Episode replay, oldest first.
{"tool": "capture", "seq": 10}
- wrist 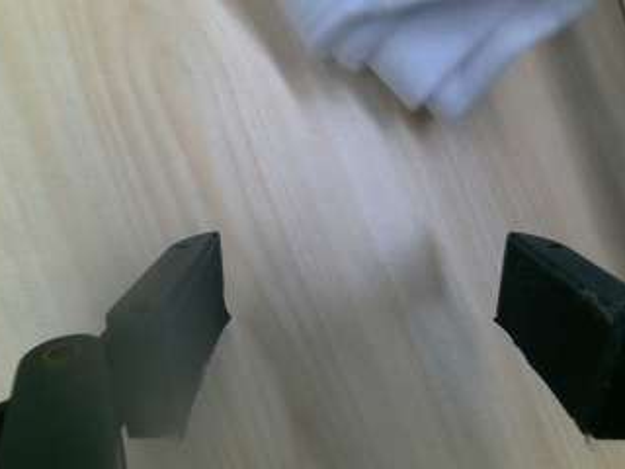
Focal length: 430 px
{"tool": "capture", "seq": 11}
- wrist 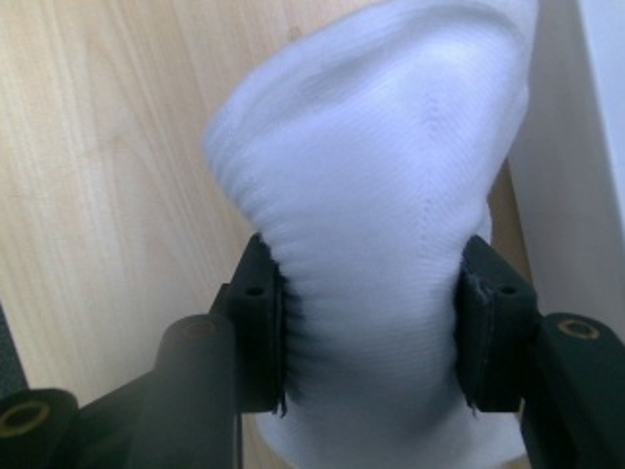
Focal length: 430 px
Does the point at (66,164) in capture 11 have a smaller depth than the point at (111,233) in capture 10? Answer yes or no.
no
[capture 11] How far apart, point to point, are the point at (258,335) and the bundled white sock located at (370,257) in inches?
1.0
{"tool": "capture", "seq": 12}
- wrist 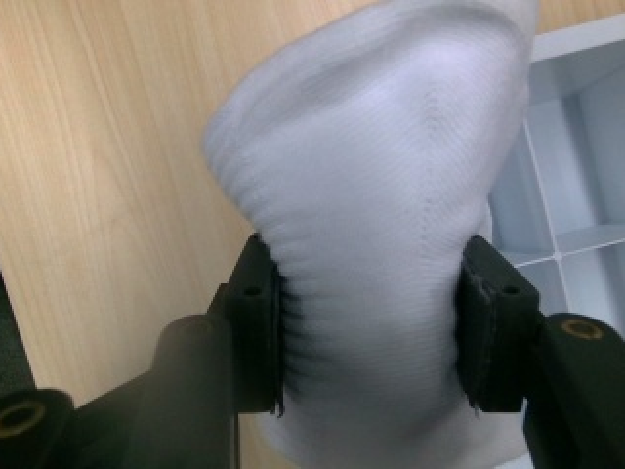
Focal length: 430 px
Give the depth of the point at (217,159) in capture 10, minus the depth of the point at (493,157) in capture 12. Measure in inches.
1.3
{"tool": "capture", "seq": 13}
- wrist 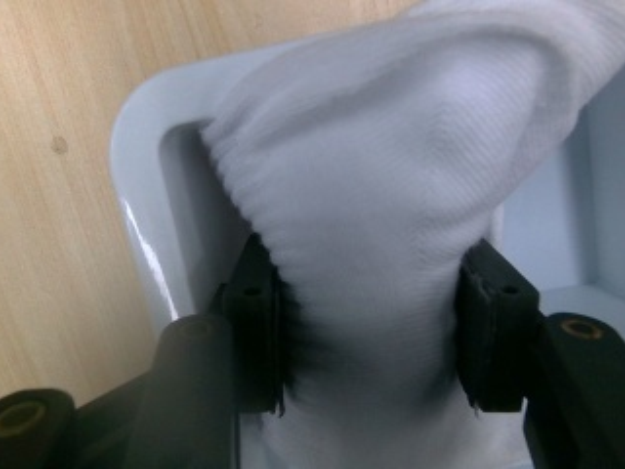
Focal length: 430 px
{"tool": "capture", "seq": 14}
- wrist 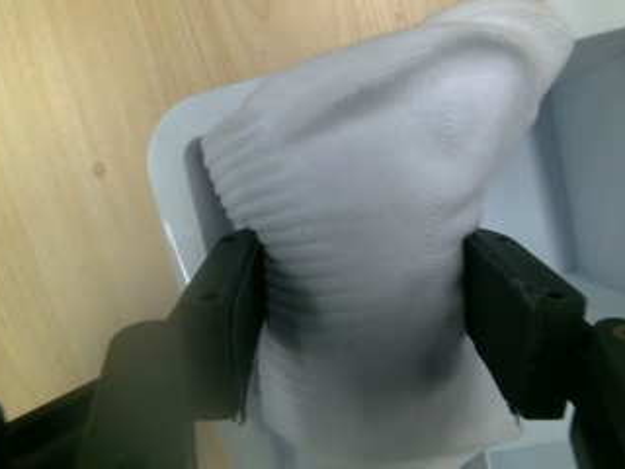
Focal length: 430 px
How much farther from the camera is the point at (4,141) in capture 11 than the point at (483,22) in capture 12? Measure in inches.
3.9
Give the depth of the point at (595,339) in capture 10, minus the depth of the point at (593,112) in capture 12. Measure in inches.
-6.0
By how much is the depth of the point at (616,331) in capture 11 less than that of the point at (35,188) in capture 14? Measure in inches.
3.3
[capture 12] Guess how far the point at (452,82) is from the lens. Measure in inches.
3.0
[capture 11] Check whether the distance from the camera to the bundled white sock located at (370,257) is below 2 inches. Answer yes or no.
no
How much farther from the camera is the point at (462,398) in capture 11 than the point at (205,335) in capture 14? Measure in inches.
0.8
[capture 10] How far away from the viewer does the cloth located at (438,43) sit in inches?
3.9
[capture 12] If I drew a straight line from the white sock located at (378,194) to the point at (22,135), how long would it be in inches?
9.4
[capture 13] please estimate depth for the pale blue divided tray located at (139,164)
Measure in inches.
2.9
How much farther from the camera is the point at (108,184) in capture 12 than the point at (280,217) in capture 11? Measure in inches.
5.9
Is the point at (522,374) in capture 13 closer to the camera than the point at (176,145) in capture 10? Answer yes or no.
yes
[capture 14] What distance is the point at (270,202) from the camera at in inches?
3.5
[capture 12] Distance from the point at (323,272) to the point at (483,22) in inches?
2.2
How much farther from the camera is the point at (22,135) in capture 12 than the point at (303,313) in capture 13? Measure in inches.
5.9
